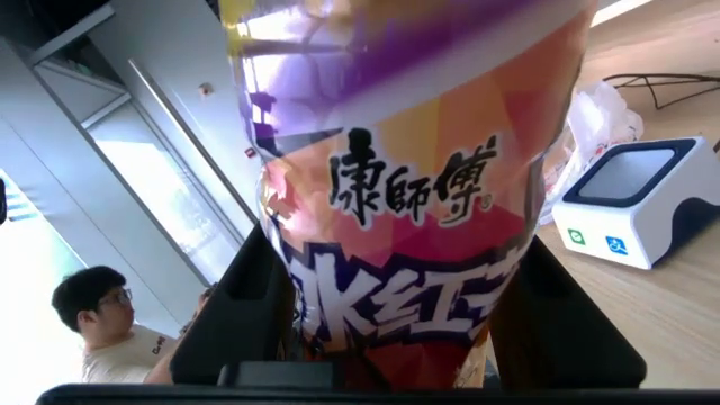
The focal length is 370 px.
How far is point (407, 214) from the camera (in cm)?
6.3
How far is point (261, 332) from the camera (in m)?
0.074
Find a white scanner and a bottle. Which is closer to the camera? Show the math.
White scanner: pixel (641, 214), depth ≈ 31.0 cm
Bottle: pixel (416, 169), depth ≈ 5.8 cm
Comparison: 5.8 < 31.0
Closer to the camera: bottle
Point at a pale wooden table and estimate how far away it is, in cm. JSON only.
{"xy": [686, 304], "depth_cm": 27.9}
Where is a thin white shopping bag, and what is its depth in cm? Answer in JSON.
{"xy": [591, 113], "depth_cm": 51.1}
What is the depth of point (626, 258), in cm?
33.4
